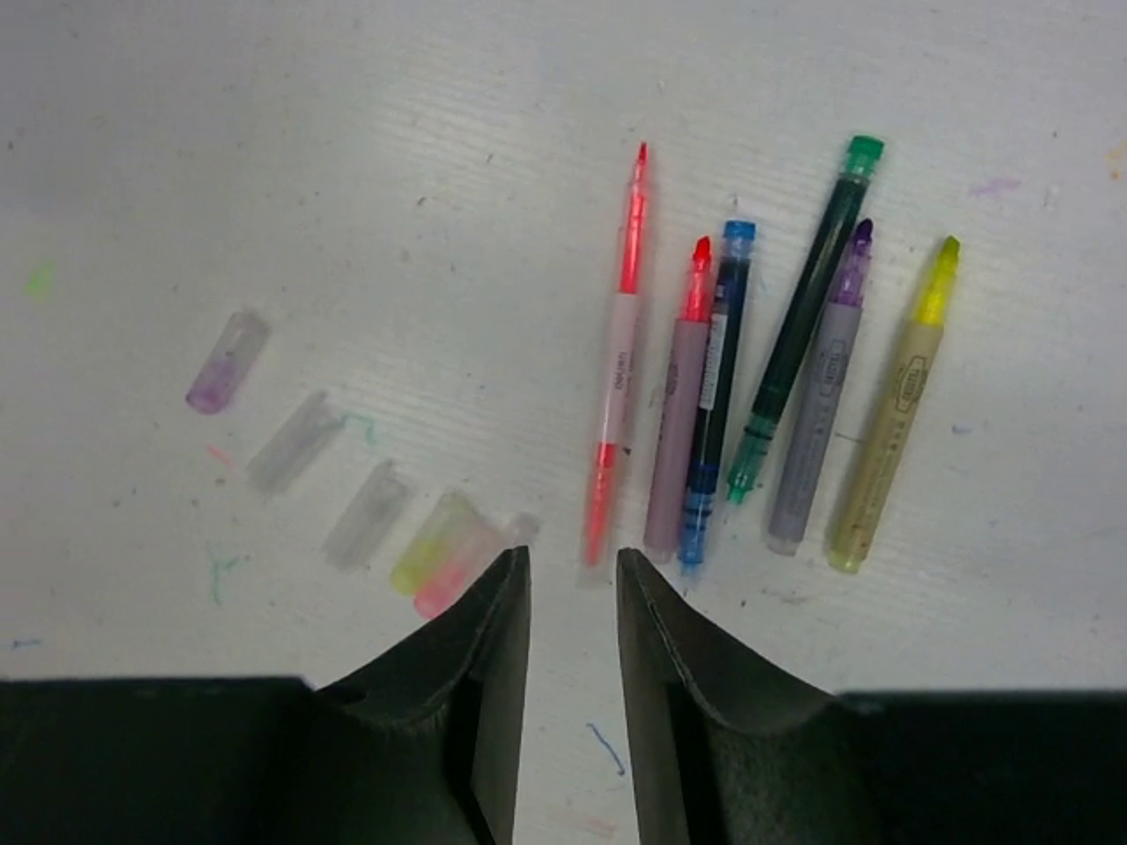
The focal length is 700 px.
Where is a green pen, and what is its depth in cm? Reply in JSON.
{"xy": [863, 157], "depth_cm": 19.5}
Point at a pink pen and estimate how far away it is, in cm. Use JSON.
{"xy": [627, 303], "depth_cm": 21.4}
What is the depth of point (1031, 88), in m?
0.190
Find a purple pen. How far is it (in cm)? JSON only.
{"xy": [839, 324], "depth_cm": 20.3}
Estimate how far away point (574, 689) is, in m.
0.255
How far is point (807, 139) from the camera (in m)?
0.203
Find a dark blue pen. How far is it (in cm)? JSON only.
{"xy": [729, 298], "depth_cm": 20.9}
